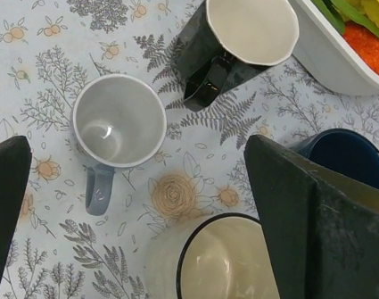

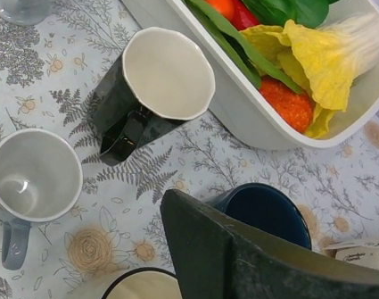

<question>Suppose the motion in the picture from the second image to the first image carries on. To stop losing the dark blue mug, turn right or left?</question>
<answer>right</answer>
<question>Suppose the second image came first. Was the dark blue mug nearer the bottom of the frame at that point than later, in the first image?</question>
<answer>yes</answer>
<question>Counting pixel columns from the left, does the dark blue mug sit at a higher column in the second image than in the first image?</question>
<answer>no</answer>
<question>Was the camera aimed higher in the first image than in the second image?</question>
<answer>no</answer>
